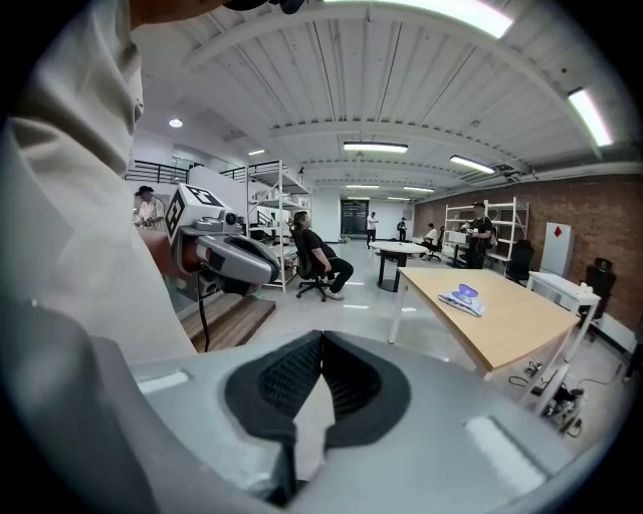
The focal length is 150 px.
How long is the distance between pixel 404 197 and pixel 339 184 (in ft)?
9.133

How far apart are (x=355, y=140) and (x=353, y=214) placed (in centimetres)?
339.6

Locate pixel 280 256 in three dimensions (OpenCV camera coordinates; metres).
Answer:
(-0.687, 0.018, 2.382)

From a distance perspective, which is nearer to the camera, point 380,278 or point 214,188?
point 380,278

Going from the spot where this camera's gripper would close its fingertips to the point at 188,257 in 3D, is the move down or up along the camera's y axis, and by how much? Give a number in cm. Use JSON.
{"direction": "up", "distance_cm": 5.0}

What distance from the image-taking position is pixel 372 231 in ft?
19.125

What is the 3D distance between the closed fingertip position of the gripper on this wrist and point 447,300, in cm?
81.5

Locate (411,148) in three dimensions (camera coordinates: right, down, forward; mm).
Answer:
(2066, -2526, 2801)

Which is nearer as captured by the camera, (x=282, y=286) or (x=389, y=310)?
(x=389, y=310)

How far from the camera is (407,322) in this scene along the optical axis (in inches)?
64.77

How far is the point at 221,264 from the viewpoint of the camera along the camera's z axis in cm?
15.5

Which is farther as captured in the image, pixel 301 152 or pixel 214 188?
pixel 214 188

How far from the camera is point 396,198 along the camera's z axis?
5.717 m

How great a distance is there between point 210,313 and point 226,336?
37.0 cm

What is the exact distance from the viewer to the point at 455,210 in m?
4.437

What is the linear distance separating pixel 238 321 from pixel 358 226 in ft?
18.307

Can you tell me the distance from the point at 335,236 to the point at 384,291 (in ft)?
13.294

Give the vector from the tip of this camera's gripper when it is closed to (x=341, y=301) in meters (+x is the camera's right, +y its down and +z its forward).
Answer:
(0.269, 0.634, 2.066)

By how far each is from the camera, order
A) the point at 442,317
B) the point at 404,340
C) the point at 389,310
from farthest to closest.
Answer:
the point at 389,310
the point at 404,340
the point at 442,317

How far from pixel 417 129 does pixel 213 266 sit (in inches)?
132.86

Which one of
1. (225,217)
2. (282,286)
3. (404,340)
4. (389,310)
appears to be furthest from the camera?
(282,286)

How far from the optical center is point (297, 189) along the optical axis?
10.534ft

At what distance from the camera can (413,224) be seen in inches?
237.05

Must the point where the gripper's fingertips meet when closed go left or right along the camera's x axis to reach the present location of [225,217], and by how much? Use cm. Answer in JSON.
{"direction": "left", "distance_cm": 14.2}

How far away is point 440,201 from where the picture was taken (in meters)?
5.361

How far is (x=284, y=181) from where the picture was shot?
251.8cm

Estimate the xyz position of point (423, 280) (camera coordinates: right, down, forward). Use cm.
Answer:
(68.6, 17.3, 91.8)
